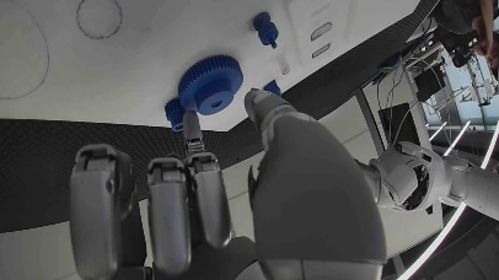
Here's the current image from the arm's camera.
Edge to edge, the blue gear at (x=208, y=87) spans 58 mm.
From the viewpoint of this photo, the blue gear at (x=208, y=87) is 136 mm away.
